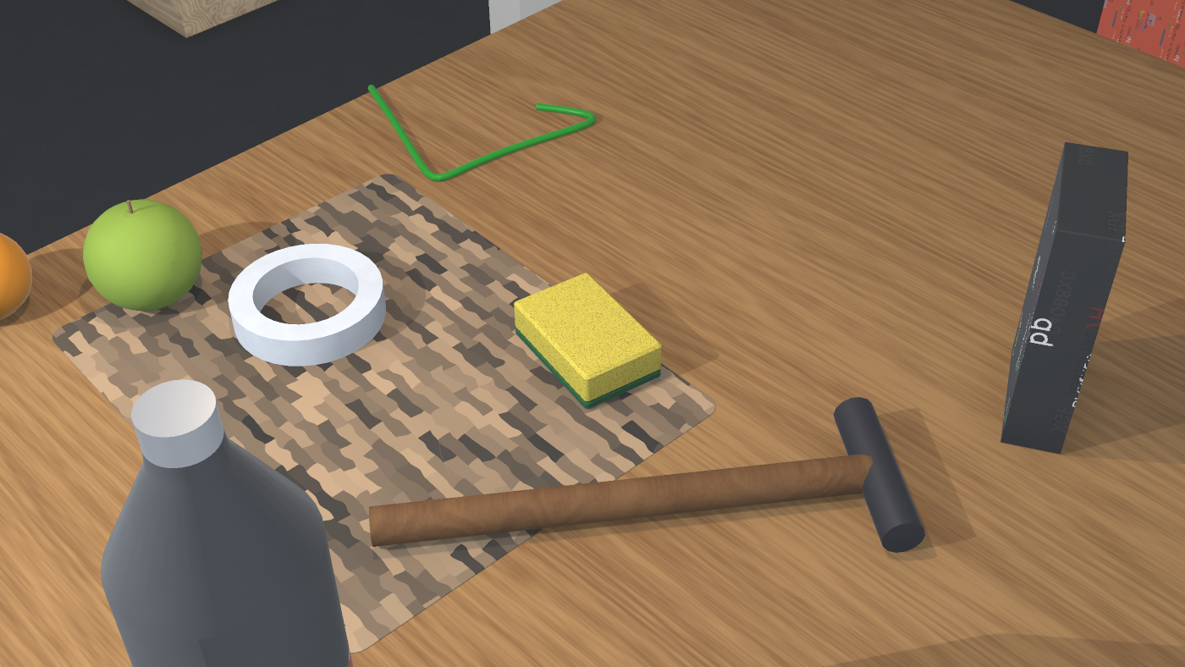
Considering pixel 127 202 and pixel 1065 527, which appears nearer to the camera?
pixel 1065 527

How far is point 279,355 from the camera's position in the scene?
977 mm

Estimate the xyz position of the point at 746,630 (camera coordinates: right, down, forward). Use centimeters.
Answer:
(8.9, 17.2, 80.8)

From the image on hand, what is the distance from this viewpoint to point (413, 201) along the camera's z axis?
44.47 inches

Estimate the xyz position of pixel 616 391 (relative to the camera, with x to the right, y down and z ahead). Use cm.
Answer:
(1.6, 4.0, 95.2)

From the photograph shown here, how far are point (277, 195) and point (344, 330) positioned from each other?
21.5 centimetres

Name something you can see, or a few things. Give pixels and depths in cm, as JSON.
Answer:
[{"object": "sponge", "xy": [587, 340], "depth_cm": 95.4}]

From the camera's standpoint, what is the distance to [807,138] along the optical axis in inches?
47.08

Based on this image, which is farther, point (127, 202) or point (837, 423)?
point (127, 202)

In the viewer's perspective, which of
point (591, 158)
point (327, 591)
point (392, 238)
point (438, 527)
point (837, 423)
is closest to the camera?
point (327, 591)

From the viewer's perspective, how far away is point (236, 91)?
252.8 centimetres

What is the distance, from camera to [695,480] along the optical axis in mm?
862

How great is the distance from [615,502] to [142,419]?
402 mm

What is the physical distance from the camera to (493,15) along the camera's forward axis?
2.259m

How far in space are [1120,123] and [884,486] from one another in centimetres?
52.8

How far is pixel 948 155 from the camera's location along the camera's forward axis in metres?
1.175

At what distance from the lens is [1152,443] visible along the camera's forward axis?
91.9 centimetres

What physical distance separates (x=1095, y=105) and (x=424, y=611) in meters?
0.774
